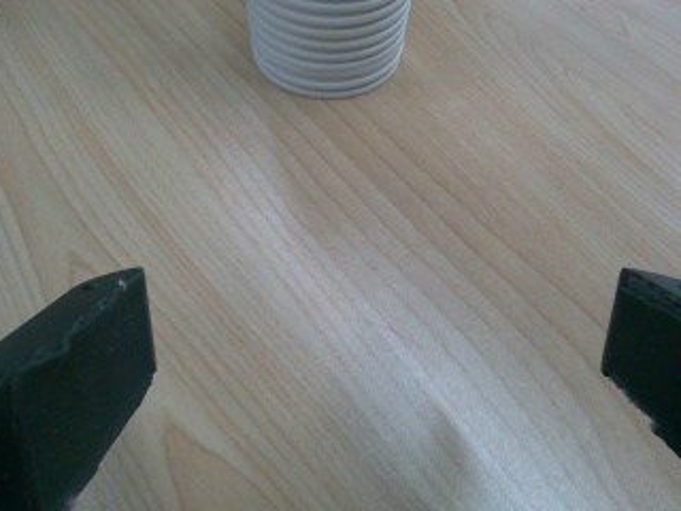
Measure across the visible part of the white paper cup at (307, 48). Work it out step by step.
Actual size ≈ 6.9 cm
Edges: (252, 48), (403, 48)
Size in the image = 403 - 252 = 151 px
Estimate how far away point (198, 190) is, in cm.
18.3
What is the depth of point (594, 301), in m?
0.166
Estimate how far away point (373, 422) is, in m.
0.143
